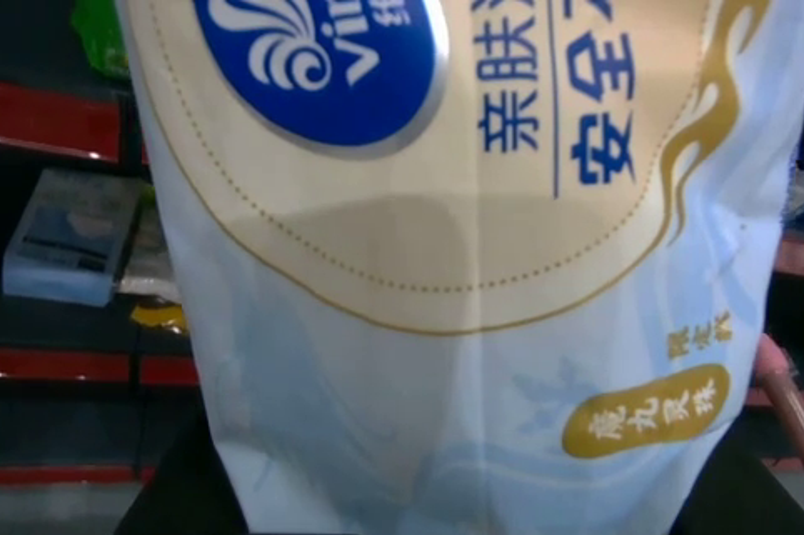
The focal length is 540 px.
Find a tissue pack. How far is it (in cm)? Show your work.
Location: (67, 244)
Opposite edges: (20, 222), (123, 252)
Size in the image = √((123 - 20)² + (252 - 222)²) = 107 px
Physical size ≈ 12.0 cm
Distance from the camera = focal length · physical size / size in the image = 540 · 12.0 / 107 = 60.6 cm
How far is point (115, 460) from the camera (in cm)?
93.8
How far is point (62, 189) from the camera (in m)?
0.67
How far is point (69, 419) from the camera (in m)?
0.94
